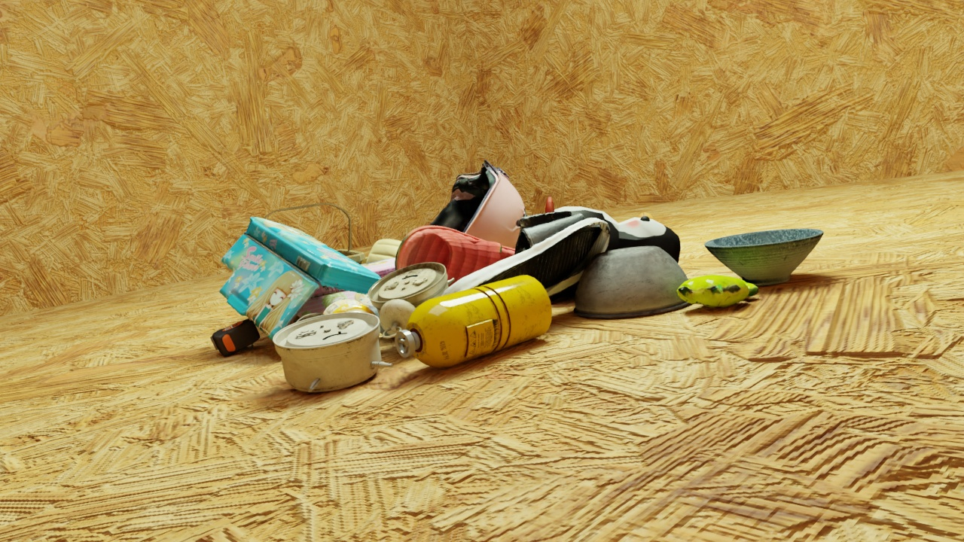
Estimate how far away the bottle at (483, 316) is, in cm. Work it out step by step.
Edges: (396, 348), (549, 298)
Physical size ≈ 16.2 cm
Size in pixels = sqrt((549 - 396)^2 + (348 - 298)^2) = 161 px
Focal length ≈ 690 px
Depth = focal length * physical size / size in pixels = 690 * 16.2 / 161 = 69.4 cm
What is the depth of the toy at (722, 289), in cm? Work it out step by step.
Edges: (676, 291), (757, 291)
Physical size ≈ 9.0 cm
Size in pixels = 757 - 676 = 81 px
Depth = focal length * physical size / size in pixels = 690 * 9.0 / 81 = 76.7 cm
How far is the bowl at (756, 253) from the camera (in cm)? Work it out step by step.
Edges: (706, 248), (823, 234)
Physical size ≈ 14.6 cm
Size in pixels = sqrt((823 - 706)^2 + (248 - 234)^2) = 118 px
Depth = focal length * physical size / size in pixels = 690 * 14.6 / 118 = 85.4 cm
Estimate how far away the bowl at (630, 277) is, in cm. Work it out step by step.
Edges: (575, 289), (687, 278)
Physical size ≈ 13.6 cm
Size in pixels = sqrt((687 - 575)^2 + (289 - 278)^2) = 113 px
Depth = focal length * physical size / size in pixels = 690 * 13.6 / 113 = 83.0 cm
